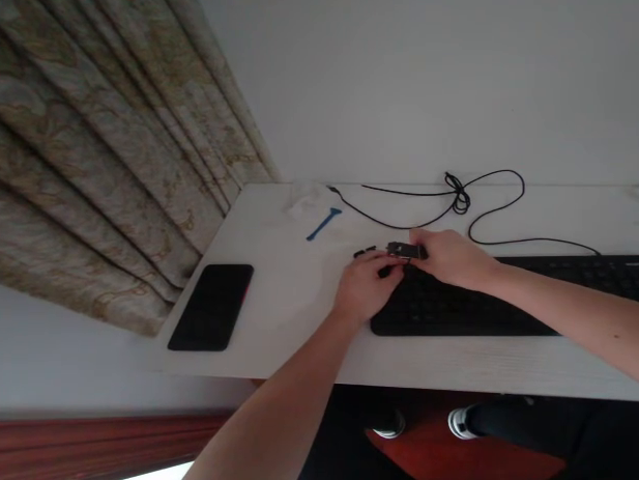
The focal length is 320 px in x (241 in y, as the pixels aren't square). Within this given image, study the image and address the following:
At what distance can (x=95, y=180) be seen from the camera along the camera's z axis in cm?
32.6

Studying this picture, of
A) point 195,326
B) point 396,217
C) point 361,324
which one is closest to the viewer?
point 361,324

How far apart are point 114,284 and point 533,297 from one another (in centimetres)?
44.8

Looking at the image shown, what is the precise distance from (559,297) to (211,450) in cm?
35.0

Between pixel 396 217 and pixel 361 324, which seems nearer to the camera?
pixel 361 324

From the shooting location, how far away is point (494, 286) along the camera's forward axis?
31.3 cm

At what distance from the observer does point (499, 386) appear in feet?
1.156

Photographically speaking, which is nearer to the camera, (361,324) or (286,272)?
(361,324)

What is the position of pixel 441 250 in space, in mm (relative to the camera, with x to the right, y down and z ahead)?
(142, 17, 358)

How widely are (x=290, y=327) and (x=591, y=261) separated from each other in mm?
437

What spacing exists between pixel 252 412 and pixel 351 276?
0.204m

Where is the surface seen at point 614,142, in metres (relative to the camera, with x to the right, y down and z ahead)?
(0.566, -0.247, 0.523)

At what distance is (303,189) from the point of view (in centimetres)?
62.9

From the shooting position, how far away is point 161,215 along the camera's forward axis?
0.459 m

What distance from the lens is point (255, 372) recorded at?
0.441 meters

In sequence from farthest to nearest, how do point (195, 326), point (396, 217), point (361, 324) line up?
point (396, 217) > point (195, 326) > point (361, 324)

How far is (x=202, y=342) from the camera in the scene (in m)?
0.470

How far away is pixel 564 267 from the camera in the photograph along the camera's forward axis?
1.343 feet

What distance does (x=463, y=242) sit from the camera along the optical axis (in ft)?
1.150

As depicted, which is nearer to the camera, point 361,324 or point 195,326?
point 361,324

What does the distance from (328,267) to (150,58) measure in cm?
39.3

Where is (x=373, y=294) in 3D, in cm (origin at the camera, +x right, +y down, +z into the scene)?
(7.1, 9.1, 40.7)

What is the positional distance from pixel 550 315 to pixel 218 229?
0.523 metres
